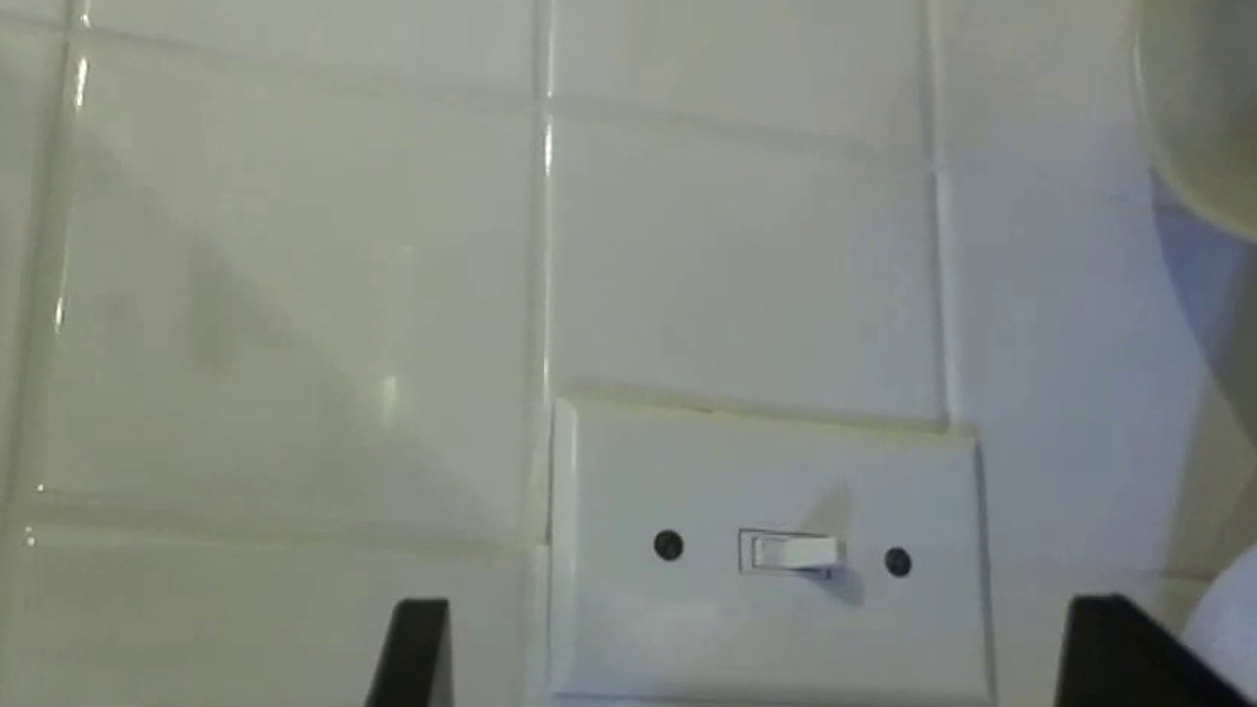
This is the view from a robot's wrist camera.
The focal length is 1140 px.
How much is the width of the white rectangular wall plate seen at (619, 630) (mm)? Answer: 69 millimetres
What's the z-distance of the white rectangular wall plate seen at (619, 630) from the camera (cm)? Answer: 26.0 centimetres
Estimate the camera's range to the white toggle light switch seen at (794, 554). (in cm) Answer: 27.3 centimetres
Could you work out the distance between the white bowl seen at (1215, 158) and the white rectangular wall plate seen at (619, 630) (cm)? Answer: 19.9 centimetres
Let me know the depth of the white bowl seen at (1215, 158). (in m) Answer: 0.295 metres
